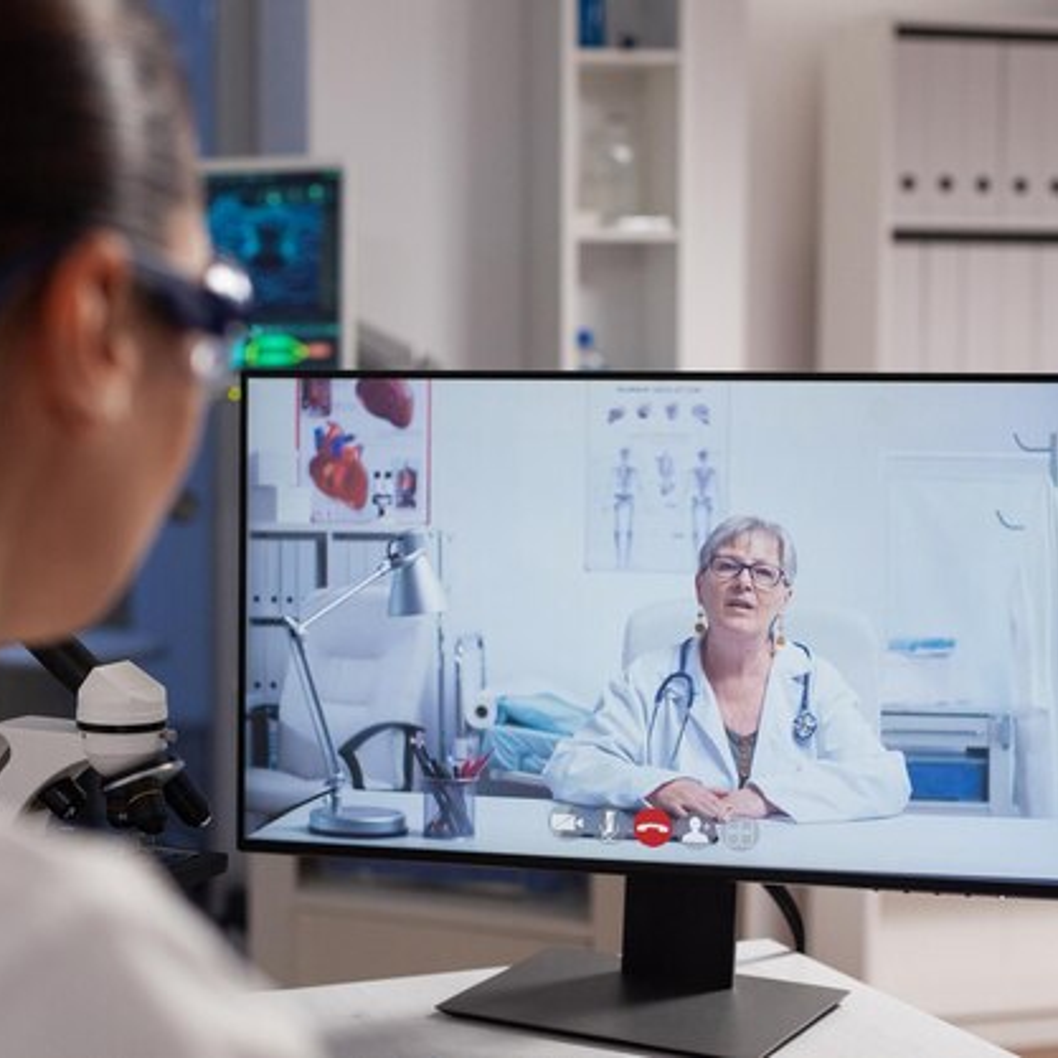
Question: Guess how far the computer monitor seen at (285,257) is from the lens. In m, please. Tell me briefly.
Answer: About 4.47 m.

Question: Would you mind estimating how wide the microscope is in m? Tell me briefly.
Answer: Just about 0.19 m.

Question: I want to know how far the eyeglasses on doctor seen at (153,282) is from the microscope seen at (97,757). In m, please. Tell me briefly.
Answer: 0.83 m

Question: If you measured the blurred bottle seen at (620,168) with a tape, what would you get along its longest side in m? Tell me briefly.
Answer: I make the blurred bottle seen at (620,168) about 0.16 m.

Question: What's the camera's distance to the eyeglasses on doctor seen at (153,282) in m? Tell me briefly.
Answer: It's about 1.51 m away.

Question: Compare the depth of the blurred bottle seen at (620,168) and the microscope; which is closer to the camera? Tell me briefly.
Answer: the microscope

